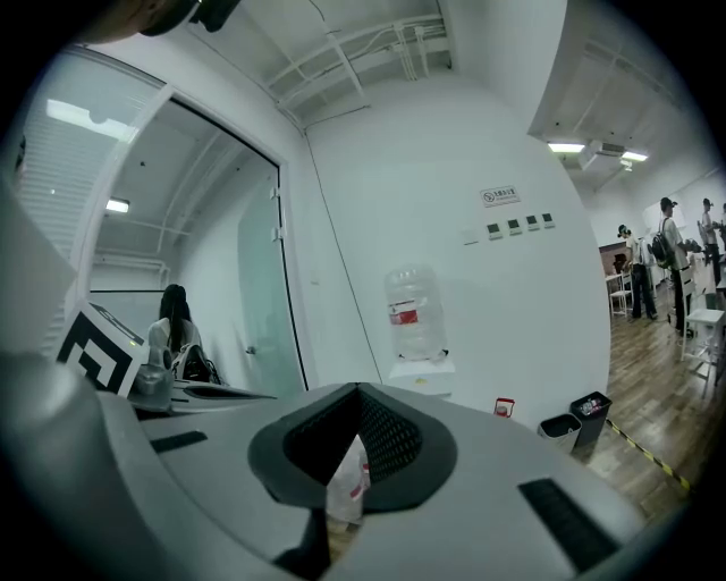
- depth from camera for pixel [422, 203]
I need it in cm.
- It's about 95.7 cm away.
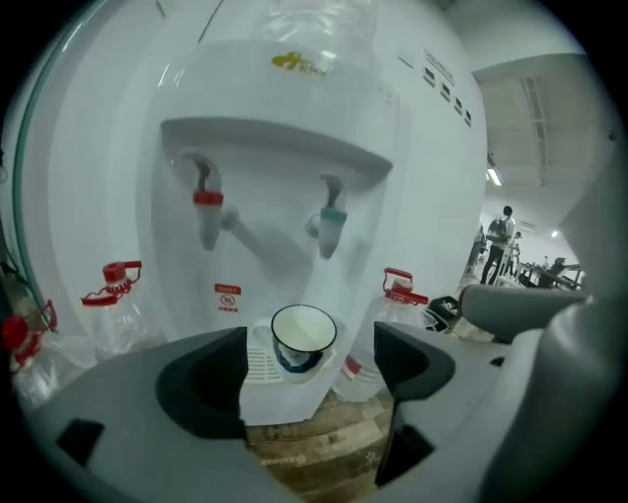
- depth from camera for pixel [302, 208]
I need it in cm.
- It's about 16.3 cm away.
